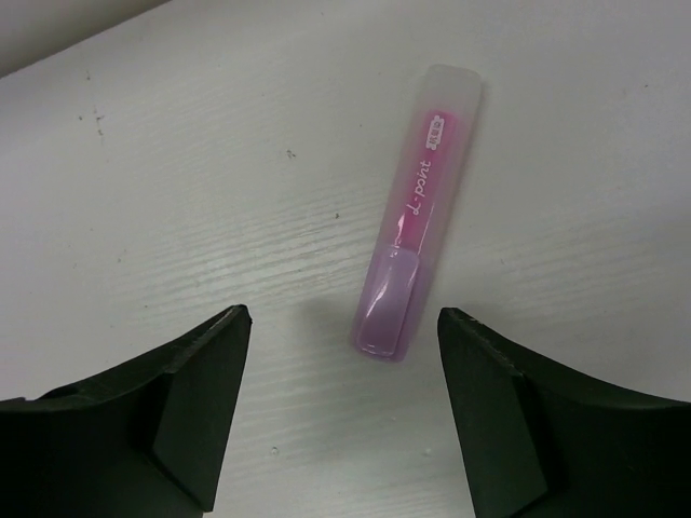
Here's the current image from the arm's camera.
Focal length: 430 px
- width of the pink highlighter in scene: 2.5 cm
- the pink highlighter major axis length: 11.7 cm
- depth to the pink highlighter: 16.9 cm
